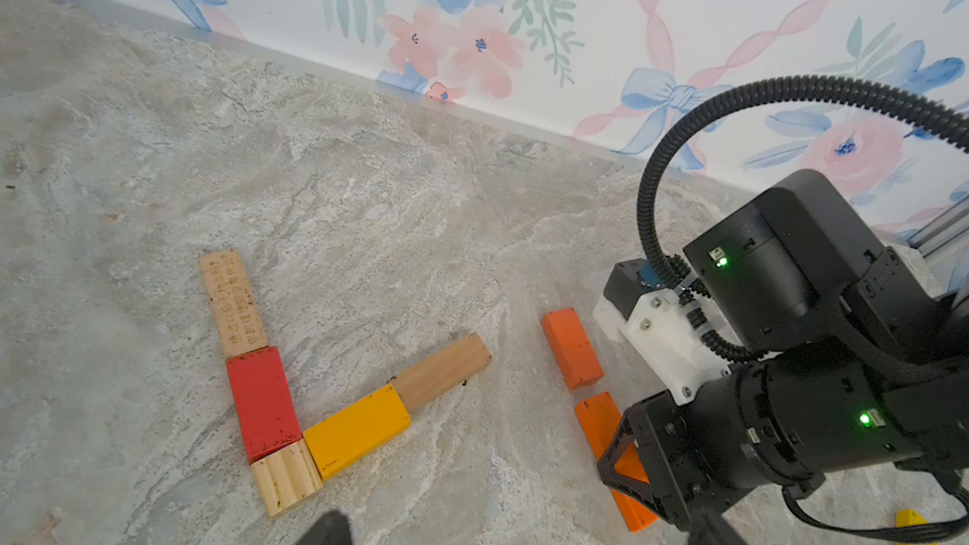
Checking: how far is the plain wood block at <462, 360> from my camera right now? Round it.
0.36 metres
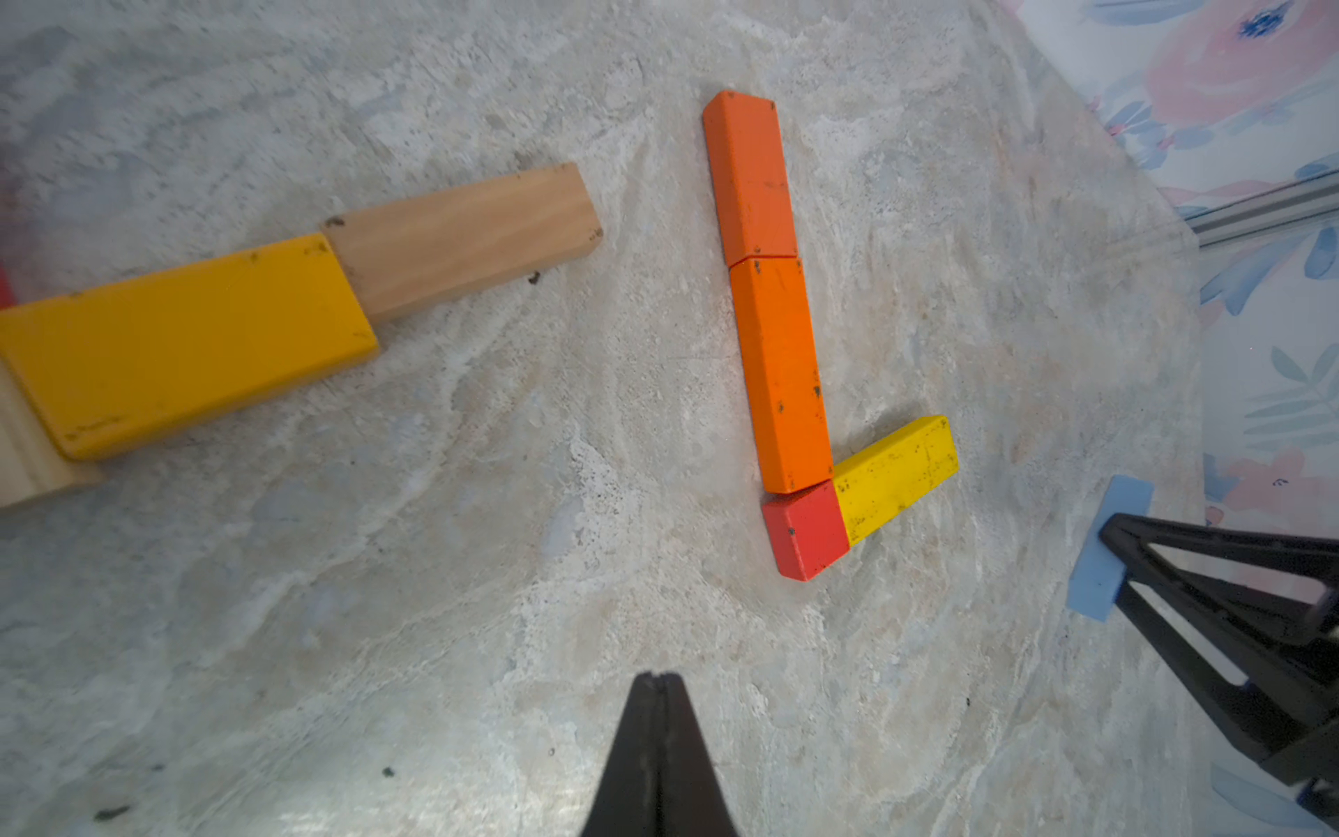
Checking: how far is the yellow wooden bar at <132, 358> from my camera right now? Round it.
0.10 metres
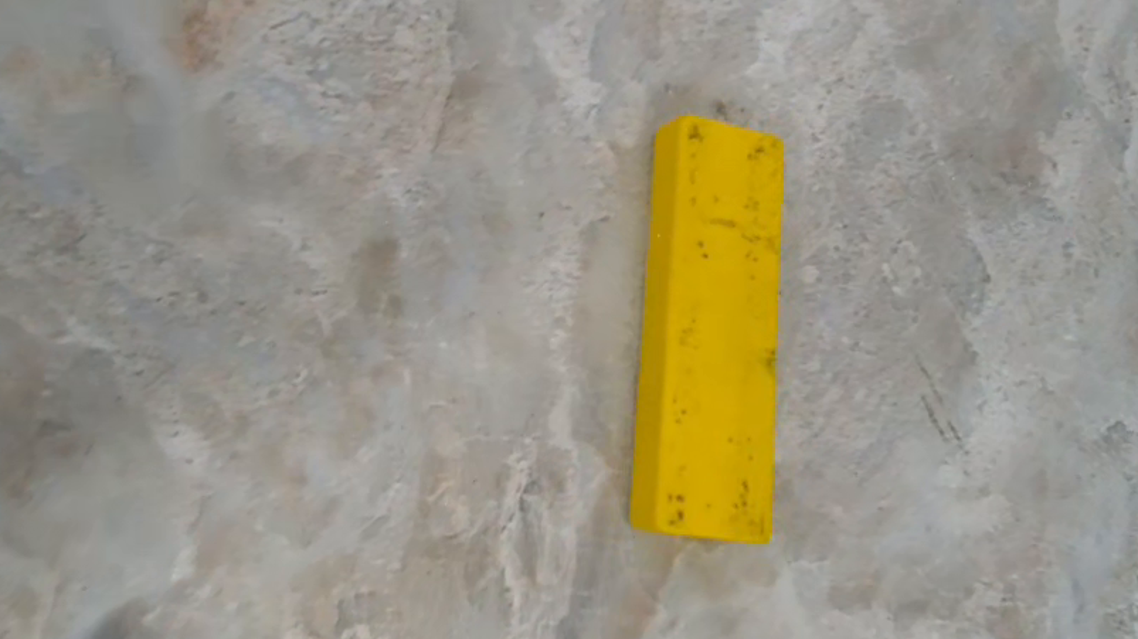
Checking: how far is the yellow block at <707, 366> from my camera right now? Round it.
0.22 metres
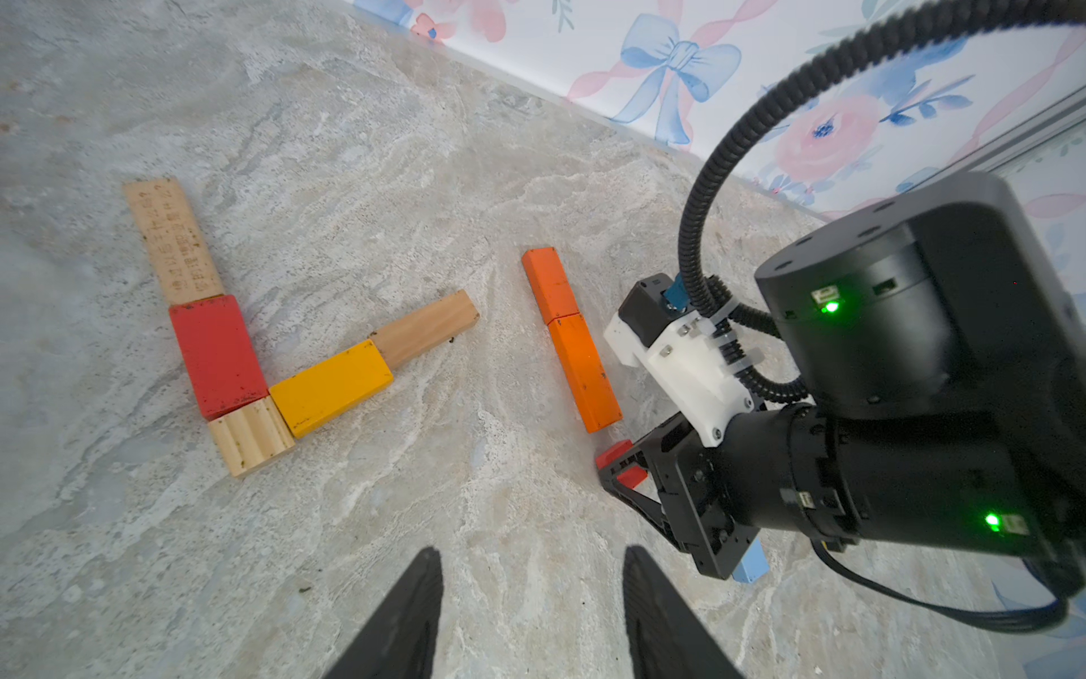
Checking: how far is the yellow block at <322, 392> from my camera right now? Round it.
0.22 metres
